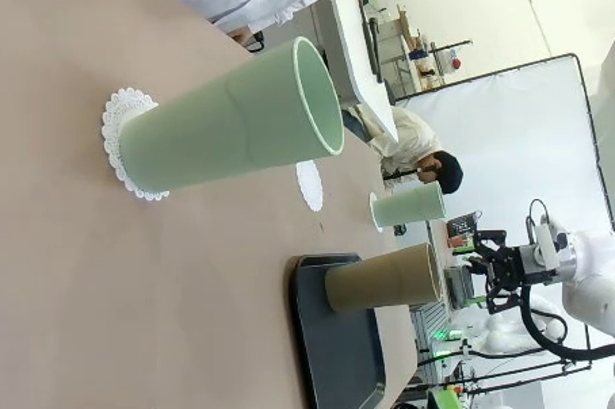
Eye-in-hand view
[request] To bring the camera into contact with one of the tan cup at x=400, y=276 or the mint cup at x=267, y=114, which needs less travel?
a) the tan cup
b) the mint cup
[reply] b)
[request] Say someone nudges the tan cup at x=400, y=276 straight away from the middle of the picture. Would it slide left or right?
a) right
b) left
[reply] a)
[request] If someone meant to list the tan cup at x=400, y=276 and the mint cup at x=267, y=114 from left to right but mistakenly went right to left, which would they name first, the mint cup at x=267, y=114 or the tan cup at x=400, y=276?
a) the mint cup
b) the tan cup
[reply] b)
